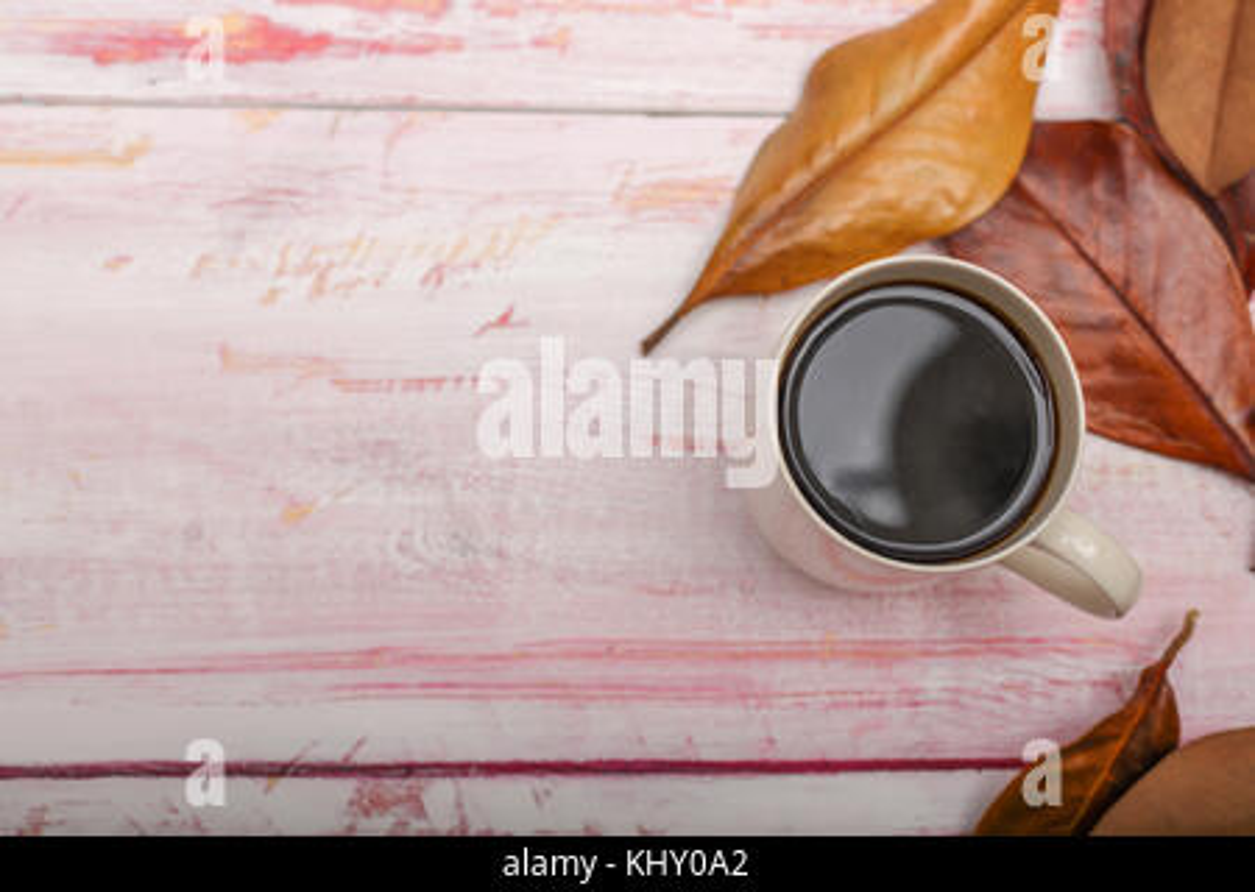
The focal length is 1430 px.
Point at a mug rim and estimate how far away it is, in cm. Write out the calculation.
Position in the image: (1061, 391)
Endpoints: (829, 282), (1050, 519)
Apparent size = sqrt((1050 - 829)^2 + (519 - 282)^2) = 324 px
Real size: about 8.4 cm
Distance = focal length * real size / apparent size = 1430 * 8.4 / 324 = 37.1 cm
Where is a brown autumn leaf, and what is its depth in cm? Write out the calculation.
Position in the image: (1100, 759)
Endpoints: (980, 834), (1197, 617)
Apparent size = sqrt((1197 - 980)^2 + (834 - 617)^2) = 307 px
Real size: about 9.5 cm
Distance = focal length * real size / apparent size = 1430 * 9.5 / 307 = 44.3 cm
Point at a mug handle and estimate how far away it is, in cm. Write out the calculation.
Position in the image: (1080, 567)
Endpoints: (1030, 542), (1139, 592)
Apparent size = sqrt((1139 - 1030)^2 + (592 - 542)^2) = 120 px
Real size: about 3.1 cm
Distance = focal length * real size / apparent size = 1430 * 3.1 / 120 = 36.9 cm
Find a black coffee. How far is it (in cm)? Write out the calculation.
Position in the image: (916, 422)
Endpoints: (826, 316), (1010, 531)
Apparent size = sqrt((1010 - 826)^2 + (531 - 316)^2) = 283 px
Real size: about 7.9 cm
Distance = focal length * real size / apparent size = 1430 * 7.9 / 283 = 39.9 cm
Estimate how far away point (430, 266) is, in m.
0.449
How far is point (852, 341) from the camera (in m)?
0.402
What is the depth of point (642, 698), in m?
0.445
